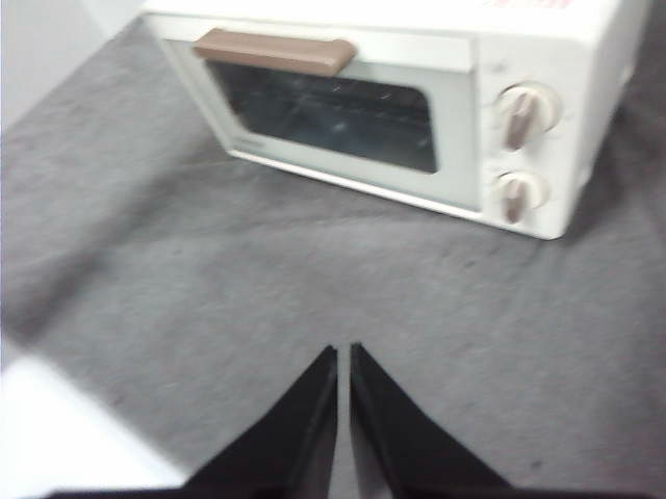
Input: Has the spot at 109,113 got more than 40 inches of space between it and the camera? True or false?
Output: False.
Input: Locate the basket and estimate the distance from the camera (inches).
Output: I can't spot any basket.
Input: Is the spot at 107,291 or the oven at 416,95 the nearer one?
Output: The oven at 416,95.
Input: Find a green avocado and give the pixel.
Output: This photo doesn't show any green avocado.
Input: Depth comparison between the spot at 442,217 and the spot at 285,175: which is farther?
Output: The spot at 285,175.
